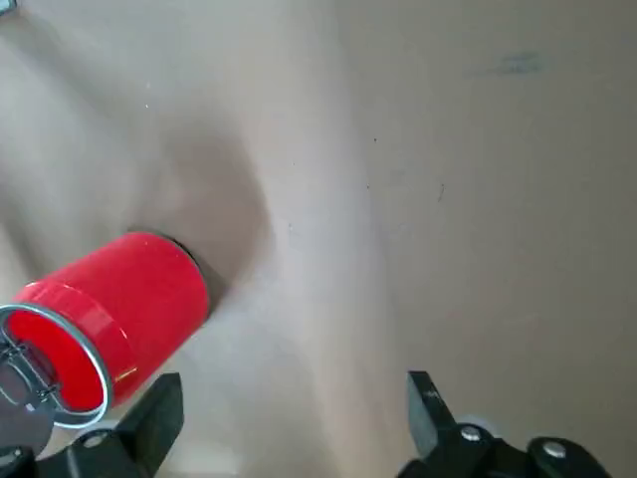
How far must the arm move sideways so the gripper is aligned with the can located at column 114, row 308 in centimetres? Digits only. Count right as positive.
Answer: -21.8
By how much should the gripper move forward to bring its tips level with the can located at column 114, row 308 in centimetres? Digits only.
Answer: 26.2
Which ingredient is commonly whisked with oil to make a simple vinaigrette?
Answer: Vinegar
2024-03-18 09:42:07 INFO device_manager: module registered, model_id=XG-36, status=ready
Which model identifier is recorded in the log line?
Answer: XG-36
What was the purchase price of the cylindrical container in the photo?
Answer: The purchase price cannot be determined from the photo.
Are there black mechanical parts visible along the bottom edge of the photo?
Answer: Yes, there are.
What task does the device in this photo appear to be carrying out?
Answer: Approaching or handling a red container
